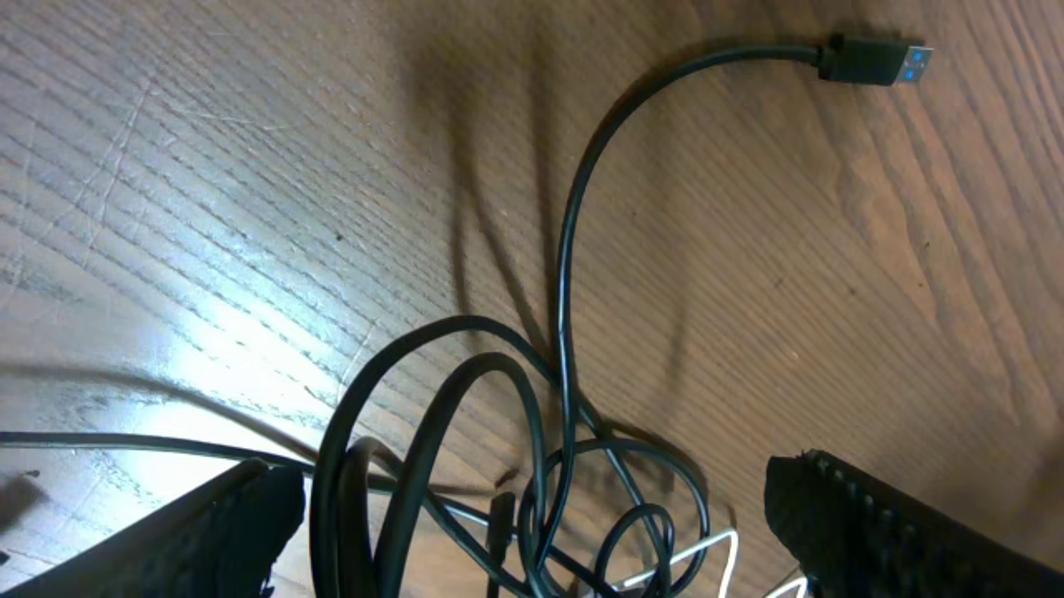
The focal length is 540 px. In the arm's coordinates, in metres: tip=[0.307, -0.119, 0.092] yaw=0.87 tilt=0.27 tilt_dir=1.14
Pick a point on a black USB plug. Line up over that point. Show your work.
Black USB plug: at (862, 60)
Spot straight below the gripper: (457, 289)
Gap right in the picture ≈ 0.142 m
Gap up in the picture ≈ 0.075 m
Picture right, in the arm's axes = (cos(yaw), sin(yaw)) = (cos(0.87), sin(0.87)) = (0.645, 0.764)
Picture up, in the arm's axes = (-sin(yaw), cos(yaw)) = (-0.764, 0.645)
Move = gap right · picture right + gap up · picture up = 0.142 · (0.645, 0.764) + 0.075 · (-0.764, 0.645) = (0.034, 0.157) m
Goal = tip + move = (0.307, -0.119) + (0.034, 0.157) = (0.341, 0.038) m
Distance to move = √(0.034² + 0.157²) = 0.161 m
Already lined up (within 0.02 m)? 0.161 ≥ 0.02, so no
